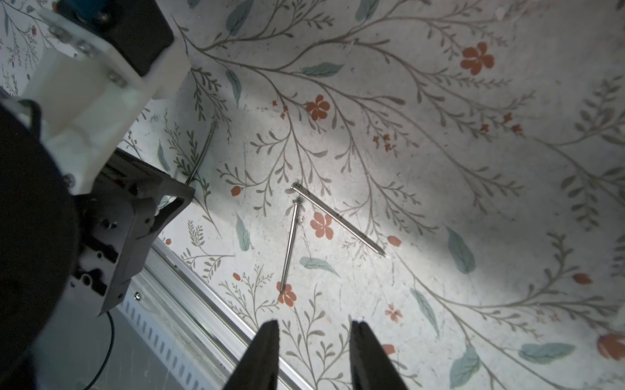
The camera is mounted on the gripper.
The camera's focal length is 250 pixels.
camera range to the point at (385, 256) (meters) ... 0.157
the point at (344, 194) depth estimate (meters) ... 0.163
sensor-to-point at (120, 69) distance (meters) ... 0.114
the point at (565, 151) z-depth (meters) ... 0.113
the point at (368, 242) distance from lens (meters) ... 0.158
the point at (206, 93) depth (from camera) (meters) ... 0.202
depth of the point at (27, 45) (meters) ... 0.317
